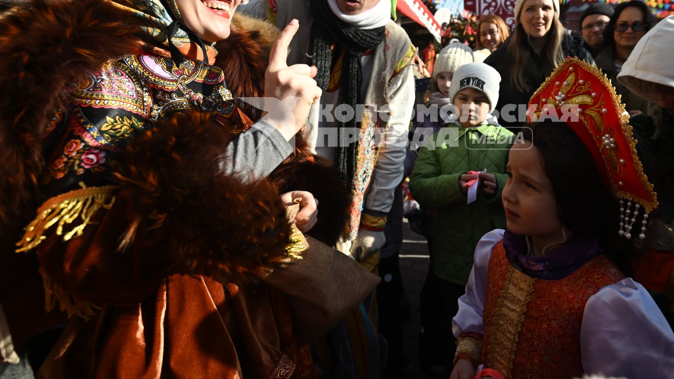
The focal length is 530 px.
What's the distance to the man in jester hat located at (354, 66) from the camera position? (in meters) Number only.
1.336
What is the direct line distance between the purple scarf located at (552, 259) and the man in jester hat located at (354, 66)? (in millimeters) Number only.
700
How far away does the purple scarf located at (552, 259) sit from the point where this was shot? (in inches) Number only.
34.5
